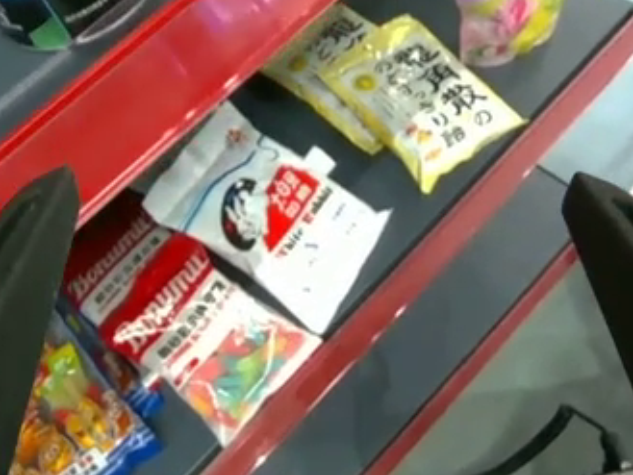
What distance is there between the point at (254, 189) and the point at (526, 49) (centimetres)? Answer in JSON.
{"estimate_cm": 33}
depth of the point at (585, 75)
I need it in centimetres. Answer in JSON.
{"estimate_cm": 67}
What's the distance to the point at (620, 106) from the camera position (centimetres)? Answer in JSON.
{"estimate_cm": 115}
